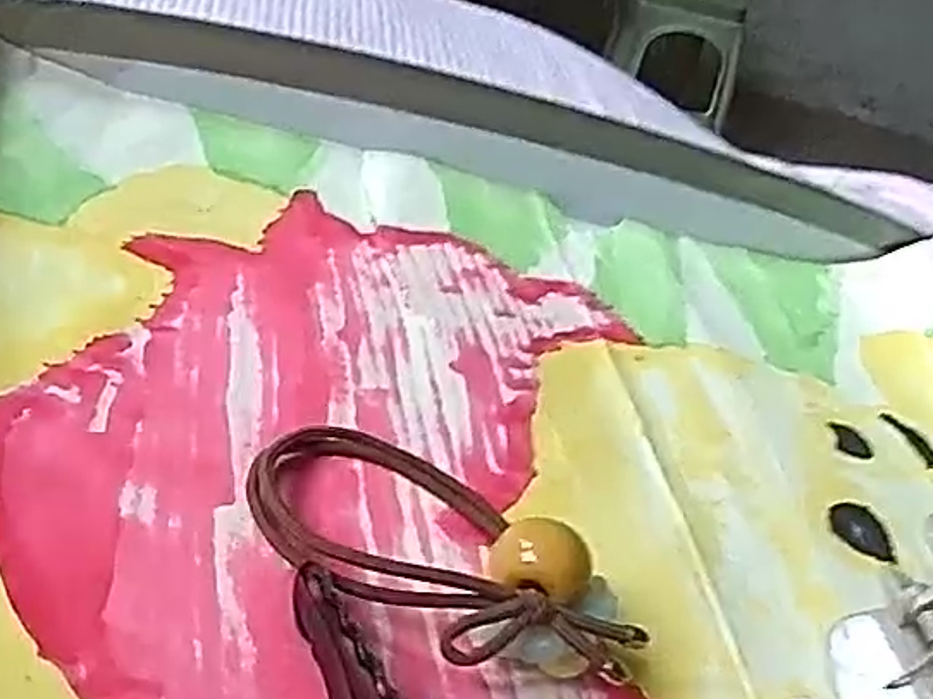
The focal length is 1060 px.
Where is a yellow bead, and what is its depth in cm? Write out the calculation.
Position in the image: (537, 553)
Opposite edges: (495, 538), (591, 576)
Span in the image = sqrt((591 - 495)^2 + (576 - 538)^2) = 103 px
Actual span ≈ 1.7 cm
Depth = focal length * actual span / span in the image = 1060 * 1.7 / 103 = 17.5 cm
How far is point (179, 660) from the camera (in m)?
0.165
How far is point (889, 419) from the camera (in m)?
0.297
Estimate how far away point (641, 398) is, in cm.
26.0
